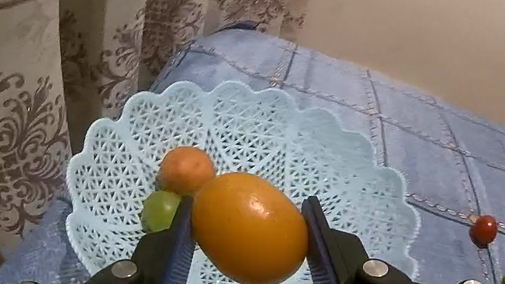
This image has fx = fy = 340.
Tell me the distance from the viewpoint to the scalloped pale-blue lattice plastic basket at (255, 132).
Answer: ~27.6 centimeters
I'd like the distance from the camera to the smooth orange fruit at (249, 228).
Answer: ~9.7 centimeters
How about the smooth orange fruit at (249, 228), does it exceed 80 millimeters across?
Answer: no
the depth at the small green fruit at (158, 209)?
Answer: ~19.3 centimeters
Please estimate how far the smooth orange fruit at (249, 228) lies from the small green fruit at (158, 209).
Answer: ~11.3 centimeters
